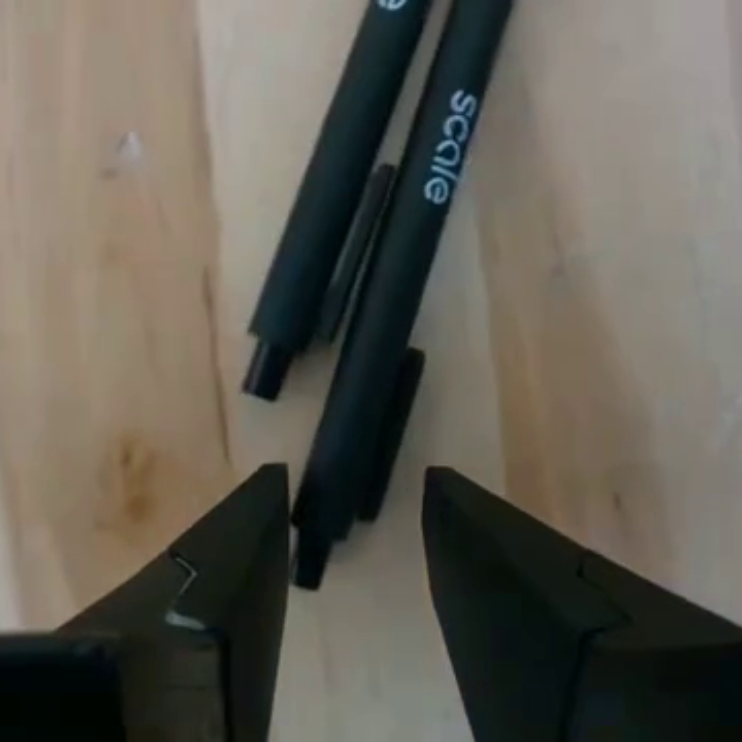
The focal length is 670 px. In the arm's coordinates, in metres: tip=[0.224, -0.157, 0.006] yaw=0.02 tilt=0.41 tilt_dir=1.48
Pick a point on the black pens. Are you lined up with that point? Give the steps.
Black pens: at (384, 268)
Where the gripper would land: (357, 492)
Gap right in the picture ~ 0.005 m
Gap up in the picture ~ 0.037 m
Picture right, in the arm's axes = (cos(yaw), sin(yaw)) = (cos(0.02), sin(0.02)) = (1.000, 0.020)
Picture up, in the arm's axes = (-sin(yaw), cos(yaw)) = (-0.020, 1.000)
Move = gap right * picture right + gap up * picture up = 0.005 * (1.000, 0.020) + 0.037 * (-0.020, 1.000) = (0.004, 0.037) m
Target = tip + move = (0.224, -0.157) + (0.004, 0.037) = (0.228, -0.120) m
Length of the move = sqrt(0.004**2 + 0.037**2) = 0.037 m
Lined up (within 0.02 m)? 0.037 >= 0.02, so no
